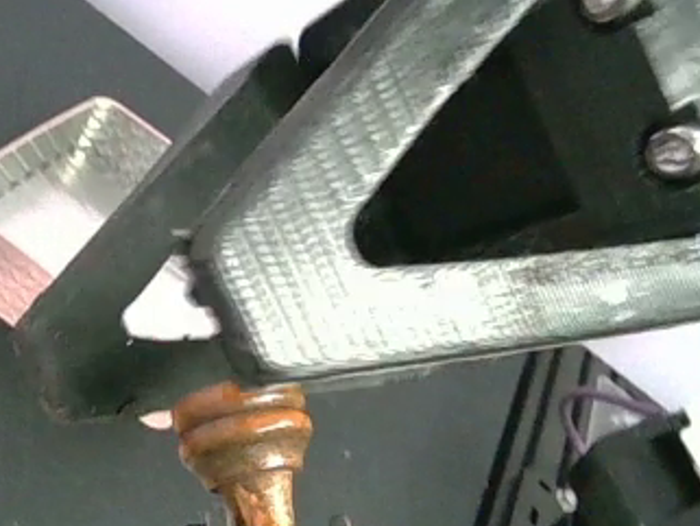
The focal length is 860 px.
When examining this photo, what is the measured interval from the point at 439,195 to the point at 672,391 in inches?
27.88

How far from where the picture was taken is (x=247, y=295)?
79mm

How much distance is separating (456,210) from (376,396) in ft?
1.50

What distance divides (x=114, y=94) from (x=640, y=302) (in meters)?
0.63

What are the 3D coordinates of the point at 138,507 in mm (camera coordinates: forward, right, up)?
(422, -107, -123)

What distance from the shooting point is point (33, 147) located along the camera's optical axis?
517 mm

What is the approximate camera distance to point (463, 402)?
2.106ft

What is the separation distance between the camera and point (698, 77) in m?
0.11

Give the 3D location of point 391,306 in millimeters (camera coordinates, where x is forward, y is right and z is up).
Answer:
(86, 4, -4)

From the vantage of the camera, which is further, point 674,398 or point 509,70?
point 674,398

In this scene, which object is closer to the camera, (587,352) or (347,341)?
(347,341)

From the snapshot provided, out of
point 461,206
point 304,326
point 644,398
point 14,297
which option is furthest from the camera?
point 644,398

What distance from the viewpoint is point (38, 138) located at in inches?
20.24

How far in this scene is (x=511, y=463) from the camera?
0.61m

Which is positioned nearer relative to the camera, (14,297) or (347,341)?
(347,341)

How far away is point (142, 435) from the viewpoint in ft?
1.49

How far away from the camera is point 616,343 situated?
0.79m

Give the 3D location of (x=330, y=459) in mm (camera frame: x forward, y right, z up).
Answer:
(523, -13, -120)

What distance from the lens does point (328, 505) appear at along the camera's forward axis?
19.50 inches

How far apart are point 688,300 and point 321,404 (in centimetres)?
46.3

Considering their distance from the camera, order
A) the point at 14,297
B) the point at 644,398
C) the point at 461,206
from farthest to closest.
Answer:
the point at 644,398, the point at 14,297, the point at 461,206

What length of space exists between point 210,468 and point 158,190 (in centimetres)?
5.0
